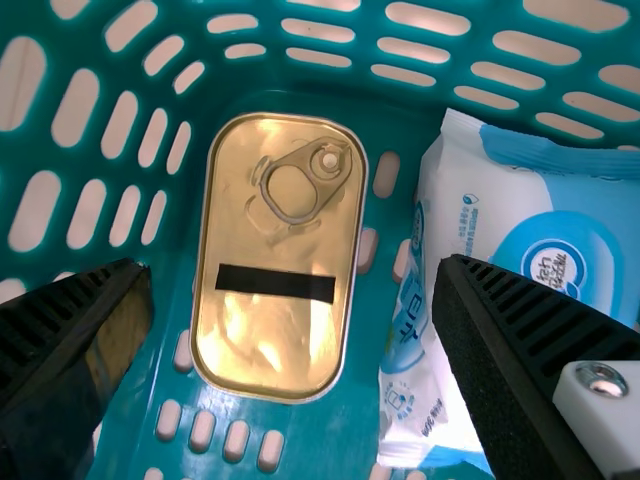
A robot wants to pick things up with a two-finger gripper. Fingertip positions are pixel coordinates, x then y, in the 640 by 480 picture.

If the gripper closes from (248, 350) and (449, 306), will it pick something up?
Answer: No

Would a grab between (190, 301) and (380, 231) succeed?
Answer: Yes

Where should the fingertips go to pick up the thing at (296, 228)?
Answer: [[193, 238], [379, 263]]

